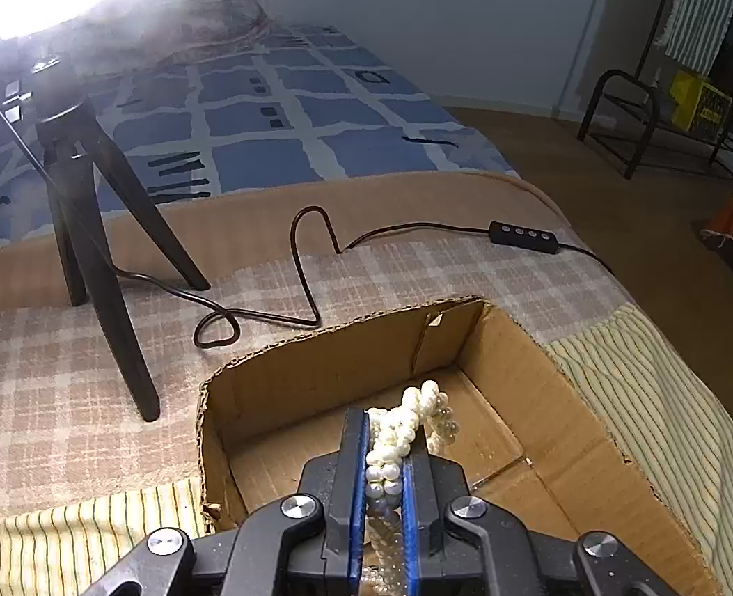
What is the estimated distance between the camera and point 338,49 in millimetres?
930

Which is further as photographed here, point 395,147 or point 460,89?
point 460,89

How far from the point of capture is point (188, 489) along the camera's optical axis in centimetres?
19.4

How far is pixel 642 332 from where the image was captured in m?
0.31

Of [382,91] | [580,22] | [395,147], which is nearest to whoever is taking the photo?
[395,147]

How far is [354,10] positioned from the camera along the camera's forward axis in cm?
123.6

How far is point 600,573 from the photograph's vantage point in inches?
2.12

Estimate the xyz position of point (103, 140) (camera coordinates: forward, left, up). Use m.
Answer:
(0.181, 0.136, 0.082)

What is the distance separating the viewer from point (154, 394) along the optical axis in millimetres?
234

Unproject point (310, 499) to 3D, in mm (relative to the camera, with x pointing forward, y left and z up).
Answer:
(78, 11, -40)

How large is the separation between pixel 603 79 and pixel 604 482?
175.9cm

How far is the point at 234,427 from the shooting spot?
206 mm

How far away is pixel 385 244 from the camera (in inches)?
14.26

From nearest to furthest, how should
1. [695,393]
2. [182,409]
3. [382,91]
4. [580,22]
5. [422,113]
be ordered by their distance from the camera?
[182,409] < [695,393] < [422,113] < [382,91] < [580,22]

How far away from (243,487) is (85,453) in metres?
0.10

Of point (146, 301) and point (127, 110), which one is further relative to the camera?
point (127, 110)

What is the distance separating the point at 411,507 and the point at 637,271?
117.6 centimetres

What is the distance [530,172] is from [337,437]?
130.5 centimetres

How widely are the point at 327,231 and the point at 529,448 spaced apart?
0.24m

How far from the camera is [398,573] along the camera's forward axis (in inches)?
3.92

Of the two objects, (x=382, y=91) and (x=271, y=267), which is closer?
(x=271, y=267)

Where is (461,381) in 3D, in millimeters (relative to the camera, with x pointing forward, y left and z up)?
(260, -59, -52)

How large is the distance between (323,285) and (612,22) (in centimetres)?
204.7
